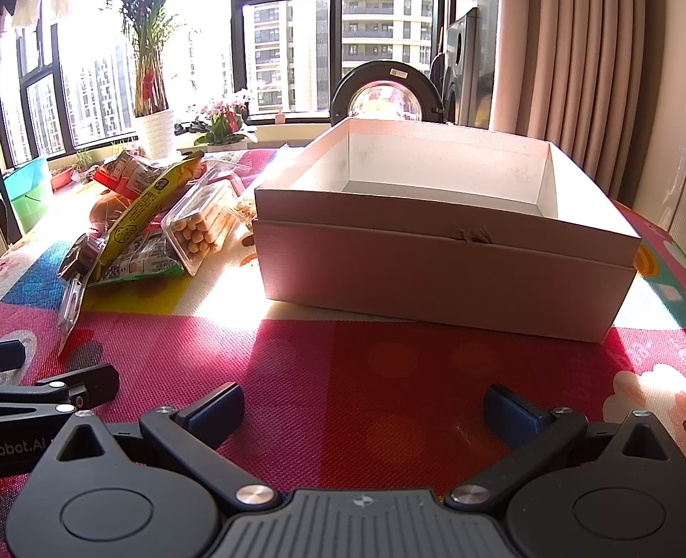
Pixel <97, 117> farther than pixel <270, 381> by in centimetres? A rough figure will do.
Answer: around 229 centimetres
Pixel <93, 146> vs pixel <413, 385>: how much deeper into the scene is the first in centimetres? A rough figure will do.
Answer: around 240 centimetres
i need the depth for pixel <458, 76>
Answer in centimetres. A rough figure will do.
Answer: around 96 centimetres
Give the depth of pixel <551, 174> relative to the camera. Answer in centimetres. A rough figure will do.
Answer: around 30 centimetres
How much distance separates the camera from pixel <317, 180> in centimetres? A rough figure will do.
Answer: around 26 centimetres
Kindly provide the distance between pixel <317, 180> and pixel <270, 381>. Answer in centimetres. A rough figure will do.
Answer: around 15 centimetres
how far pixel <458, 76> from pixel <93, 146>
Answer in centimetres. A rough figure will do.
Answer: around 311 centimetres
